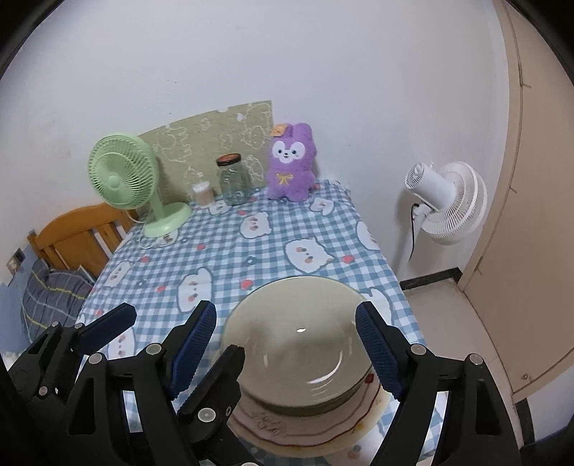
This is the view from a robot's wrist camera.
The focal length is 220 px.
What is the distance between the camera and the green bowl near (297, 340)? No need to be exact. ~19 cm
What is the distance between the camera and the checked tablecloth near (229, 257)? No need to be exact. ~45 cm
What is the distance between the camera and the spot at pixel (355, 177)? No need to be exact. ~70 cm
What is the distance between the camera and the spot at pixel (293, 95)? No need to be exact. ~53 cm
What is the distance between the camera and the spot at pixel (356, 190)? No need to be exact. ~73 cm
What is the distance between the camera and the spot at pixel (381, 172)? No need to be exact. ~69 cm
